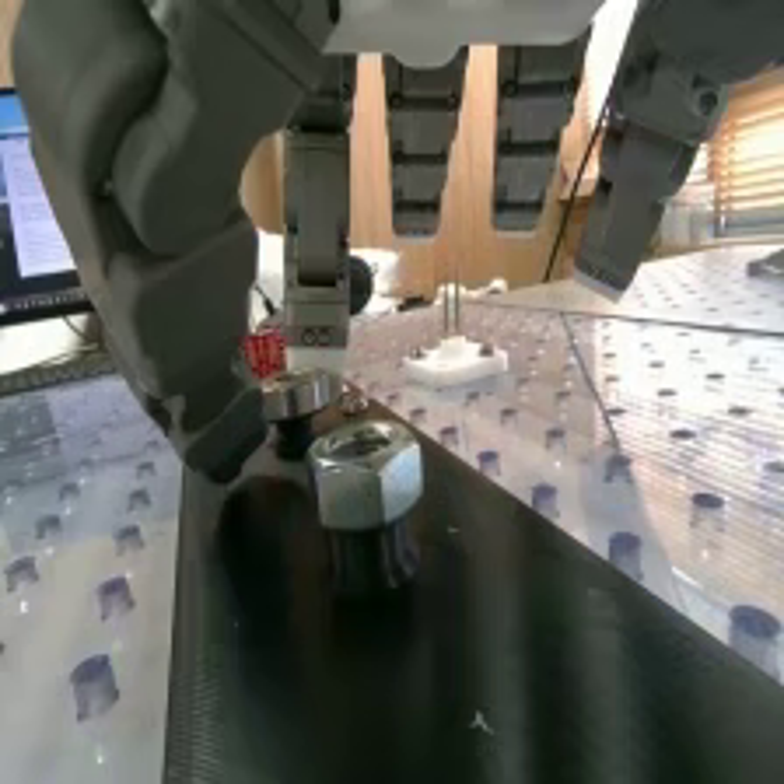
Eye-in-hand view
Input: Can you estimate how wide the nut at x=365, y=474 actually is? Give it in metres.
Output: 0.018 m
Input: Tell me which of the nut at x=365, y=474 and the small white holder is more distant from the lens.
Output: The small white holder
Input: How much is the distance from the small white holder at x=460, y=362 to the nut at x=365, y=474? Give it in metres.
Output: 0.146 m
